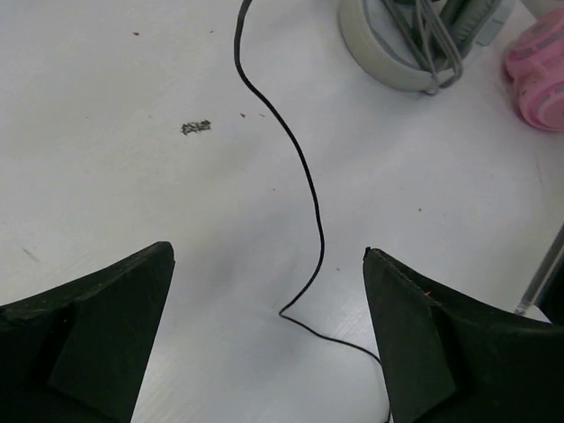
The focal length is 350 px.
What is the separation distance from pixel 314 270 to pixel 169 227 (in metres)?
0.14

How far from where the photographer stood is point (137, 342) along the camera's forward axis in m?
0.12

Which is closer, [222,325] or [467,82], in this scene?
[222,325]

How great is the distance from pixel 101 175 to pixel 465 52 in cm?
41.3

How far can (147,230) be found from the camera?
30.2 centimetres

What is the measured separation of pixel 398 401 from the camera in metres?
0.10

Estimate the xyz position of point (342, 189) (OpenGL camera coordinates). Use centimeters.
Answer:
(6.3, 2.3, -37.3)

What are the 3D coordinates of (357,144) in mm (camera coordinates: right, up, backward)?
(84, 74, -392)

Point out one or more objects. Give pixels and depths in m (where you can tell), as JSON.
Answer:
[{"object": "table", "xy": [101, 193], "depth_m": 0.298}, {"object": "cable", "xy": [305, 166]}]

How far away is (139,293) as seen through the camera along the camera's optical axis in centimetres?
11.6

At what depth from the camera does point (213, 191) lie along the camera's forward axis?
0.33m

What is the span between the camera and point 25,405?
0.225ft

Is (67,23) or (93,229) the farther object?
(67,23)

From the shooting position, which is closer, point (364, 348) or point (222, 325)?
point (222, 325)

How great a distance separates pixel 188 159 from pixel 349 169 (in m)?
0.17

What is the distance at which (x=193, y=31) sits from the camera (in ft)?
1.19

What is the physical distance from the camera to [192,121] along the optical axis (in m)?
0.34

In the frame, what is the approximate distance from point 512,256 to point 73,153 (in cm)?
48.6
